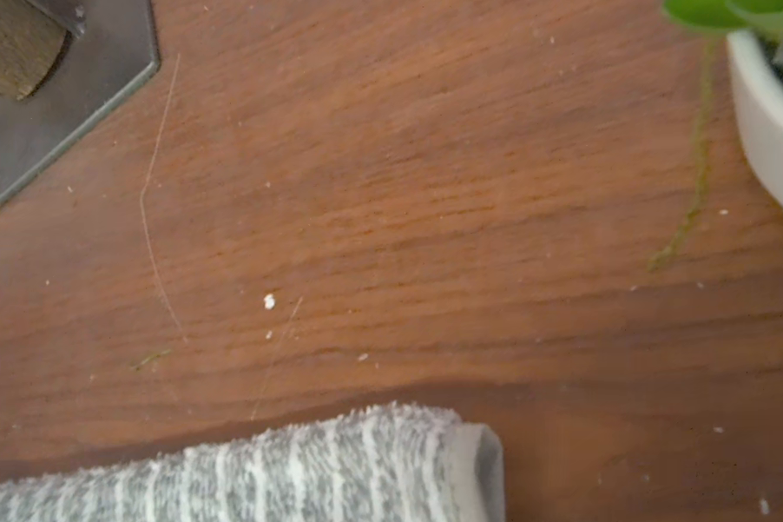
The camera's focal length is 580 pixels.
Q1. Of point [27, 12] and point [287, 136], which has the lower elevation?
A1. point [287, 136]

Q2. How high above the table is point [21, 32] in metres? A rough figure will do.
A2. 0.03 m

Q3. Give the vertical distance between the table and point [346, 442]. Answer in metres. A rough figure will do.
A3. 0.02 m

